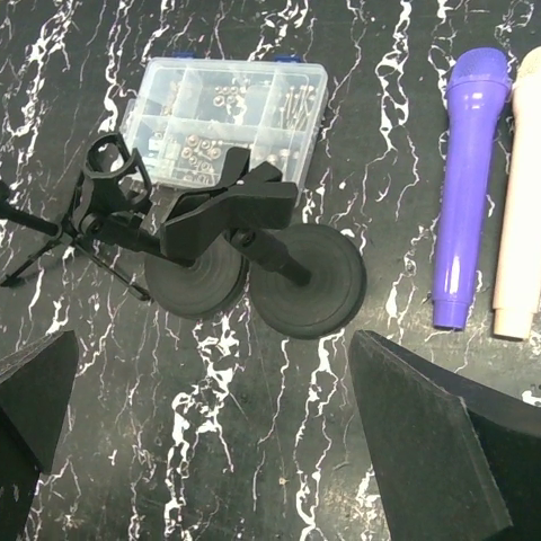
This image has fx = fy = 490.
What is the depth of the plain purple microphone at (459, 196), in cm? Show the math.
True size ≈ 23.2 cm
Opposite edges: (437, 325), (485, 47)
Apparent size = √((485 − 437)² + (325 − 47)²) = 282 px
Depth = focal length × true size ÷ apparent size = 490 × 23.2 ÷ 282 = 40.3 cm
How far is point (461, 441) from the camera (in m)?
0.08
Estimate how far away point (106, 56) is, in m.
0.62
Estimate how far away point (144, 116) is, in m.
0.53
